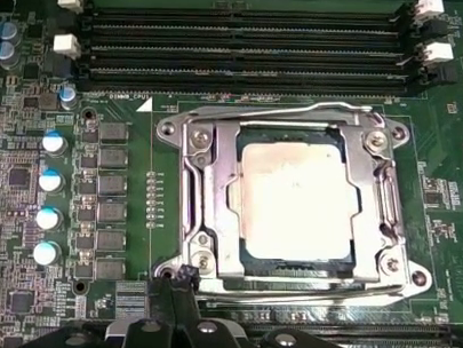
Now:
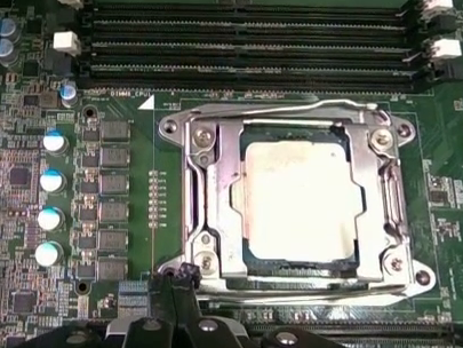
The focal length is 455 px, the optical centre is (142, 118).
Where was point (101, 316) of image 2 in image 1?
[98, 316]
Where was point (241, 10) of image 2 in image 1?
[238, 15]
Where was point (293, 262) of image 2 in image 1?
[289, 262]
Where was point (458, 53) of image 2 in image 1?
[450, 56]
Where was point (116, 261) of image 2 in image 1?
[113, 261]
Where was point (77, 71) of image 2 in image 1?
[76, 73]
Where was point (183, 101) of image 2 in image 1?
[181, 103]
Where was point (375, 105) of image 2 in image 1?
[370, 108]
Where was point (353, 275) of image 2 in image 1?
[350, 275]
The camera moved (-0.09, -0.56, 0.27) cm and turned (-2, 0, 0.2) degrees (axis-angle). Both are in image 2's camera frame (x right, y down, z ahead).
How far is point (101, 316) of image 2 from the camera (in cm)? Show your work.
Match in image 1: (98, 316)
Lens distortion: small
Corrected for the turn = (98, 316) rotated by (2, 0, -0.2) degrees = (99, 298)
Shift in y = 298 - 316 = -18 px
Pixels from centre = 298 - 118 = 180 px
Depth = (focal length · move down - pixels from centre · move ahead) / shift = (455 · (-0.56) - 180 · 0.27) / (-18) = (-254.8 - 48.6) / (-18) = -303.4 / (-18) = 16.9 cm
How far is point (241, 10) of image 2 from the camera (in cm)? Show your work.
Match in image 1: (238, 15)
Lens distortion: small
Corrected for the turn = (238, 15) rotated by (2, 0, -0.2) degrees = (238, -2)
Shift in y = -2 - 10 = -12 px
Pixels from centre = -2 - 118 = -120 px
Depth = (focal length · move down - pixels from centre · move ahead) / shift = (455 · (-0.56) - (-120) · 0.27) / (-12) = (-254.8 - (-32.4)) / (-12) = -222.4 / (-12) = 18.5 cm
